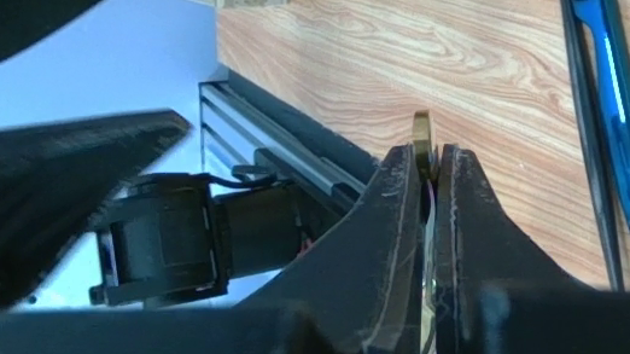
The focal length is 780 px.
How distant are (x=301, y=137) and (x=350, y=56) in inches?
6.02

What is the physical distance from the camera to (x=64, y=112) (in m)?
0.834

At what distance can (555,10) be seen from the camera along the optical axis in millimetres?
311

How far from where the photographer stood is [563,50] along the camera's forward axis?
1.019ft

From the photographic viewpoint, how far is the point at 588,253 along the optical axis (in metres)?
0.318

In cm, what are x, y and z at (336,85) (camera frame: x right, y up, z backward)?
(1.6, 6.4, -54.0)

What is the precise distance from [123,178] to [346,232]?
0.545 feet

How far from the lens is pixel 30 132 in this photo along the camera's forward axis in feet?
0.783

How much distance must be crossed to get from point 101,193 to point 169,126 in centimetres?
3.0

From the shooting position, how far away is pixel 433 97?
0.417 metres

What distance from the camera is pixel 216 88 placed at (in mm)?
840

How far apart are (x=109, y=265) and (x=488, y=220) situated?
0.458 m

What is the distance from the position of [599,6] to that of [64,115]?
66.3cm

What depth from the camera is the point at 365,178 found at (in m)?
0.549

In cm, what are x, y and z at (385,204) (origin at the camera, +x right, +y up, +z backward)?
(1.0, -0.4, -11.2)

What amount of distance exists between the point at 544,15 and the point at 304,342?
304mm

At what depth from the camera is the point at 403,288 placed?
0.086 meters

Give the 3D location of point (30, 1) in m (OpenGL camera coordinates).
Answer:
(-0.105, 0.066, -0.302)
